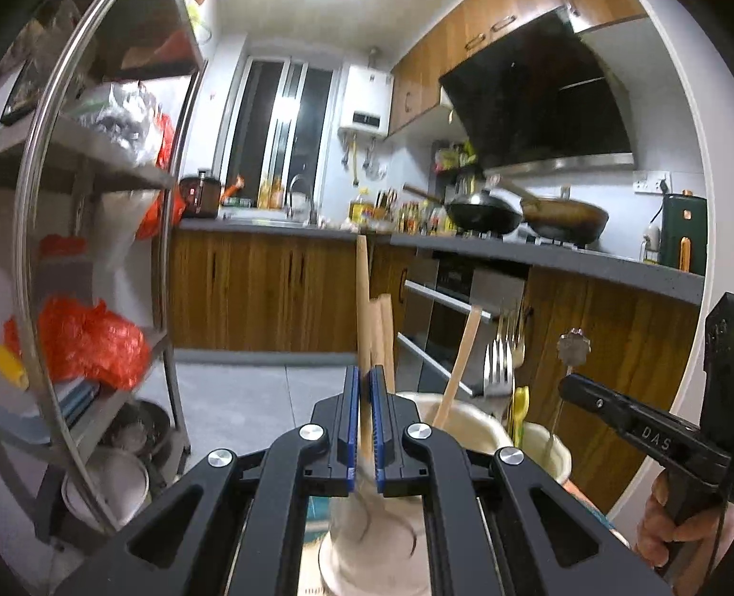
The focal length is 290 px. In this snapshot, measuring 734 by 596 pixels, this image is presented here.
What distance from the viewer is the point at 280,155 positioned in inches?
76.09

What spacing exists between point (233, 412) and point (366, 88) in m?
2.165

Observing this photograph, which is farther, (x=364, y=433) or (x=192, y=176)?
(x=192, y=176)

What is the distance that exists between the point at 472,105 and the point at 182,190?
1551 mm

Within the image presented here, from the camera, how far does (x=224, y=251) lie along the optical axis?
4.393ft

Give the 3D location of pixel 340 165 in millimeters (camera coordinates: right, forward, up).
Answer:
(-187, 1956, 960)

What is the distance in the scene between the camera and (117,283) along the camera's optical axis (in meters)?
0.857

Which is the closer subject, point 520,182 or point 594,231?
point 594,231

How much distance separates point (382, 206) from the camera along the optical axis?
1937mm

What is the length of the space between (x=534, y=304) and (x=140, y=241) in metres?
1.542

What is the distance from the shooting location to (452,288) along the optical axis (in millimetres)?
891

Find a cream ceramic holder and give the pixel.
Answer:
[465,420]

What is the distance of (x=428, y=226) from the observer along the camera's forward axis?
1748 mm

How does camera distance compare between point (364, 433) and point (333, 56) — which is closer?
point (364, 433)

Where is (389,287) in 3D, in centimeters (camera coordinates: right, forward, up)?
(10.5, 136.3, 4.9)

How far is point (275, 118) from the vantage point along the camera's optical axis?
1850 mm

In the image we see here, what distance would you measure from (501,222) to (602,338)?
2.499 ft

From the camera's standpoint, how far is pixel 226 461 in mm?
63
